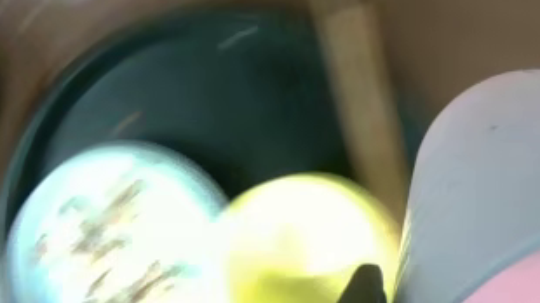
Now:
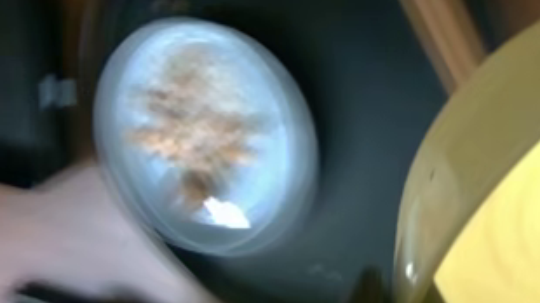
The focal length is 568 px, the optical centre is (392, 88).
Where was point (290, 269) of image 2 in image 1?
out of view
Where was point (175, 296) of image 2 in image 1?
out of view
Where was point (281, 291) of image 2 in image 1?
out of view
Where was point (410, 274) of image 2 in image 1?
on the gripper
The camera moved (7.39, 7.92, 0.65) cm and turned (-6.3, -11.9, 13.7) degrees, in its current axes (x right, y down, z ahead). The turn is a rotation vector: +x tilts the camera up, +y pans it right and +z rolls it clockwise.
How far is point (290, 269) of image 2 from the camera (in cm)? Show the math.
In image 1: out of view, so can't triangulate
Depth: about 45.9 cm
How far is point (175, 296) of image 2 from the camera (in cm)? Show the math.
In image 1: out of view, so can't triangulate
Depth: about 51.5 cm
